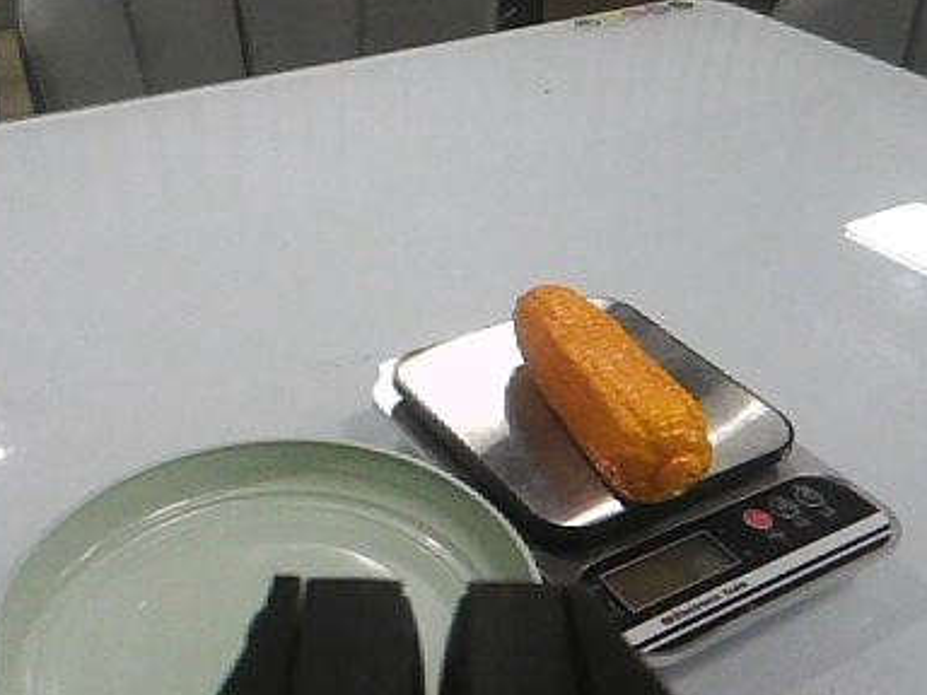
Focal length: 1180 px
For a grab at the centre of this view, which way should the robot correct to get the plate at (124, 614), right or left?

left

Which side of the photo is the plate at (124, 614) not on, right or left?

right

